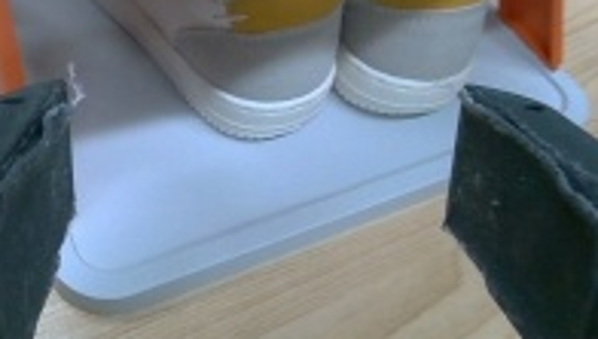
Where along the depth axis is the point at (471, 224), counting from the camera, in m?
approximately 0.103 m

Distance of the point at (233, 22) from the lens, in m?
approximately 0.217 m

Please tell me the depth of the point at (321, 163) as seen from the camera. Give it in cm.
approximately 26.1 cm

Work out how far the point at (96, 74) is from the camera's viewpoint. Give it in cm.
approximately 25.6 cm

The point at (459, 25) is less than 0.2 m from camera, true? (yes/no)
no

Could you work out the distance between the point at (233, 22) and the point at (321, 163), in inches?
approximately 2.8 in

